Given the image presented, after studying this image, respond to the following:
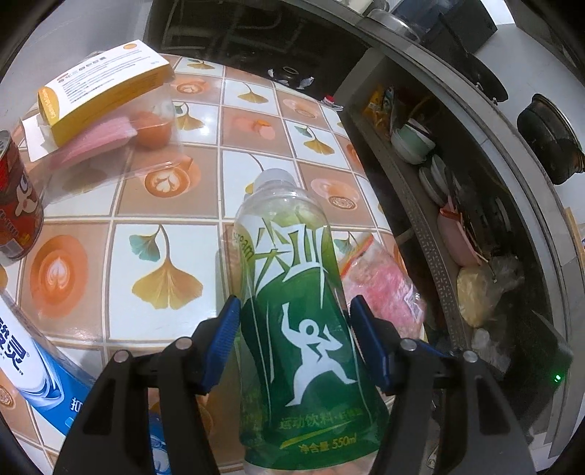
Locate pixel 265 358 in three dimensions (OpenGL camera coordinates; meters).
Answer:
(-0.012, -0.048, -0.088)

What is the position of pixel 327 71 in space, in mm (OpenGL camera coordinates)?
(217, 1083, -1075)

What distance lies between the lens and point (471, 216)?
58.9cm

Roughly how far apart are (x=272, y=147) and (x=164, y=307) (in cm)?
22.0

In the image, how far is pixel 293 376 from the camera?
7.8 cm

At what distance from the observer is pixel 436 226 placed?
0.637 m

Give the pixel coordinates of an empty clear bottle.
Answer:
(289, 255)

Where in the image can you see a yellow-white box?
[105, 84]

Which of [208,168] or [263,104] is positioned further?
[263,104]

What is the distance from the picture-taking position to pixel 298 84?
93.8 cm

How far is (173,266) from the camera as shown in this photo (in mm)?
150

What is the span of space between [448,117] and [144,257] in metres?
1.345

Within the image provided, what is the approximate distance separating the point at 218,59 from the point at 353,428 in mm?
1441

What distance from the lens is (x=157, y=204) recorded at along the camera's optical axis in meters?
0.164

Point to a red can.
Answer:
(18, 204)

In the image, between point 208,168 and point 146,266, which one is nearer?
point 146,266

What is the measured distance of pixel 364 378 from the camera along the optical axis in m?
0.078

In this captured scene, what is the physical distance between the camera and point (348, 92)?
0.810 m

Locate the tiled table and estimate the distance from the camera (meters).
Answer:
[175, 204], 0.172 meters

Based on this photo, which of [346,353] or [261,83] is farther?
[261,83]

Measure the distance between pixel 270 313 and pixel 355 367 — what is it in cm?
4.4

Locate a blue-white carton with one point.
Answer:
[33, 365]
